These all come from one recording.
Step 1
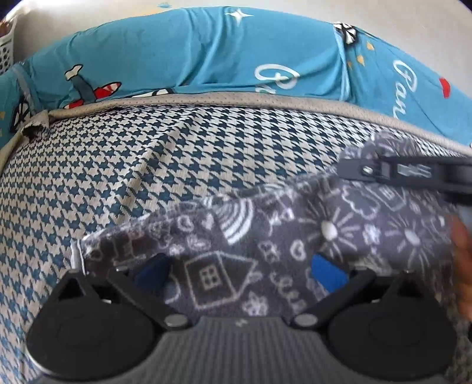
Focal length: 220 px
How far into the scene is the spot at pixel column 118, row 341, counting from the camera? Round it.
Around 5 cm.
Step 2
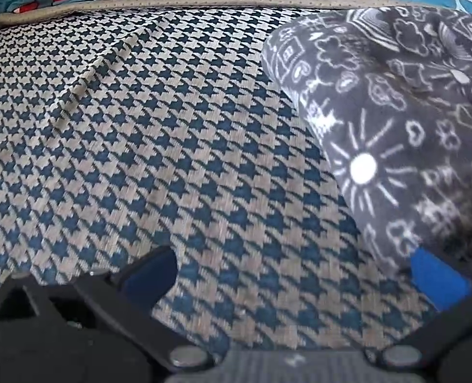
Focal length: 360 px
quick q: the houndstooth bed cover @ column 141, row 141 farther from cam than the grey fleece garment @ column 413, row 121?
Yes.
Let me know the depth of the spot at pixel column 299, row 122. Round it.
Around 29 cm.
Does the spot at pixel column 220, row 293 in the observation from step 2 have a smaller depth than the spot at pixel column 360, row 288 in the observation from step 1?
No.
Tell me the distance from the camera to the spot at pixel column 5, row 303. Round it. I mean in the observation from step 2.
Around 8 cm.
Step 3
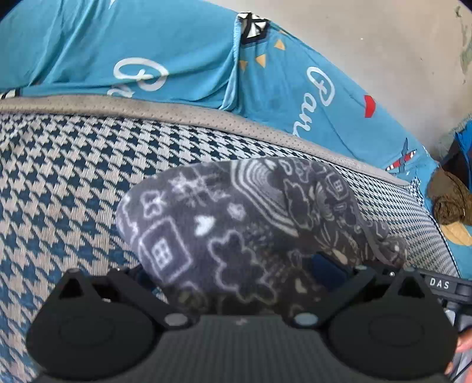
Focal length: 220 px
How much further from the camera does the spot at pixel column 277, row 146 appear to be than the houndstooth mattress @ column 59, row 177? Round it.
Around 19 cm.
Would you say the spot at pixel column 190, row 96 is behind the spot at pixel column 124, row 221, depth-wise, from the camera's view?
Yes.
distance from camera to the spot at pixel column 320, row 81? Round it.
Around 32 cm.
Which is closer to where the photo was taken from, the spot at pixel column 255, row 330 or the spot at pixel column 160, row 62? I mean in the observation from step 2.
The spot at pixel column 255, row 330.
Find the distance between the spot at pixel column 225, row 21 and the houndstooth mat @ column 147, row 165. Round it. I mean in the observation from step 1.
Around 27 cm.
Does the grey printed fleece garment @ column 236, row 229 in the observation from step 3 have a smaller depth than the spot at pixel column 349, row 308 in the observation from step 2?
Yes.
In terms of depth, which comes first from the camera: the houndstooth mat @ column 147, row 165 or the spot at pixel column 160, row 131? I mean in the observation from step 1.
The houndstooth mat @ column 147, row 165.
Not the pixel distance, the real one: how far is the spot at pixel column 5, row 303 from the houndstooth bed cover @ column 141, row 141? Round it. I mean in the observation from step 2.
Around 22 cm.
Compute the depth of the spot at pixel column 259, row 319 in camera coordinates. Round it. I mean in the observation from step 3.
Around 6 cm.
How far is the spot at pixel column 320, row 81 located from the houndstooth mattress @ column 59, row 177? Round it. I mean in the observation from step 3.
Around 39 cm.
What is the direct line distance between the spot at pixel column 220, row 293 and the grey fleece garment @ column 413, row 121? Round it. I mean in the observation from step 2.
Around 15 cm.
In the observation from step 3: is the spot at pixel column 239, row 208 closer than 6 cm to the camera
No.
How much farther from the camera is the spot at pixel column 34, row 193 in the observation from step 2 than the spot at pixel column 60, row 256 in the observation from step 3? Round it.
14 cm.
